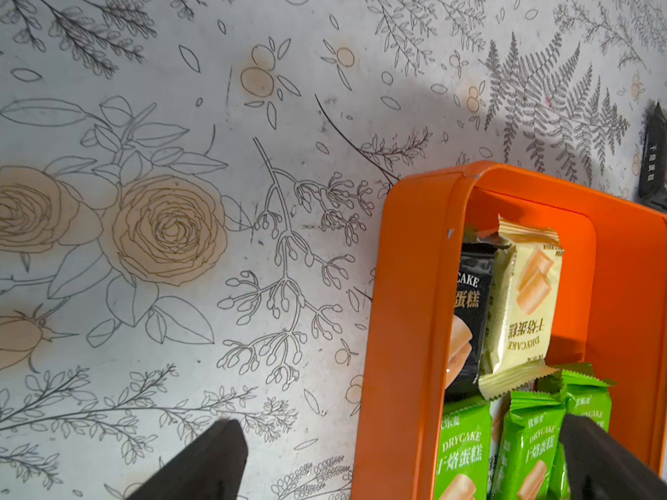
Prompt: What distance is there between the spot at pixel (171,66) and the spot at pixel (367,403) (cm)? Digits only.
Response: 15.9

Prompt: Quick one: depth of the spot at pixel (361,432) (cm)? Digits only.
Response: 17.5

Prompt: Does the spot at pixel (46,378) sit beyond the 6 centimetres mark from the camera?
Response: Yep

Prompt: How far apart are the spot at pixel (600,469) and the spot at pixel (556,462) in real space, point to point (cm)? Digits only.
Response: 16.5

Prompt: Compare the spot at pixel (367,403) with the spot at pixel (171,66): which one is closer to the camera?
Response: spot at pixel (171,66)

